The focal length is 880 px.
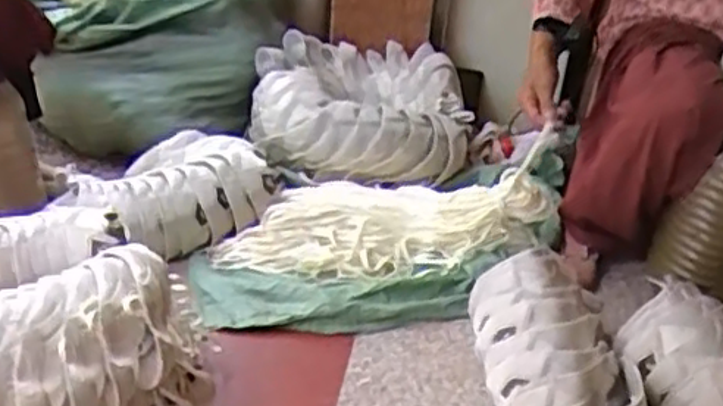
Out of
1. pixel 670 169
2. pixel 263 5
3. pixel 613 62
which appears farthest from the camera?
pixel 263 5

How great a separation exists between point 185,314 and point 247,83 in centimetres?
79.8

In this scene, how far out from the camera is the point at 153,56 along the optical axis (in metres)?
1.91

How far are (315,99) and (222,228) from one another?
1.032 ft

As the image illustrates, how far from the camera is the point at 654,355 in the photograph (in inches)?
47.73

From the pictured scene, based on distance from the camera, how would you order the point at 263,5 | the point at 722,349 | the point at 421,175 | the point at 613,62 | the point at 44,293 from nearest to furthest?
the point at 44,293 < the point at 722,349 < the point at 613,62 < the point at 421,175 < the point at 263,5

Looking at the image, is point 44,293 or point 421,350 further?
point 421,350

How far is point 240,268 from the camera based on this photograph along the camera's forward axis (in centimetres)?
154.4

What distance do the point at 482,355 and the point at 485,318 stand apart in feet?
0.18

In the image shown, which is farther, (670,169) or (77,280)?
(670,169)

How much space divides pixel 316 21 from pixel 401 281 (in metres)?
0.92

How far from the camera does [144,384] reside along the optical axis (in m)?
1.09

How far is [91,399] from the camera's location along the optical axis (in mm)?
1064

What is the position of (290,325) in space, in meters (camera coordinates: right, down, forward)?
(-0.113, 0.195, 1.395)

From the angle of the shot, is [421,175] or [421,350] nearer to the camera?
[421,350]

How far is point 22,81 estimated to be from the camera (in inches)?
77.59

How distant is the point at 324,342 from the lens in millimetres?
1385

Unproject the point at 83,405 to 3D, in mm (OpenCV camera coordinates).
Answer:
(-338, 246, 1071)

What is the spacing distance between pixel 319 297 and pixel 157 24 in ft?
2.57

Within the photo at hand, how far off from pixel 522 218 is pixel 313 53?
0.56m

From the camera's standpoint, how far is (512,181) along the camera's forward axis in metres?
1.49

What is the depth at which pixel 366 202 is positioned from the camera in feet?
5.20

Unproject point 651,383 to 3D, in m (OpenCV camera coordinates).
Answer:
(0.401, 0.248, 1.196)
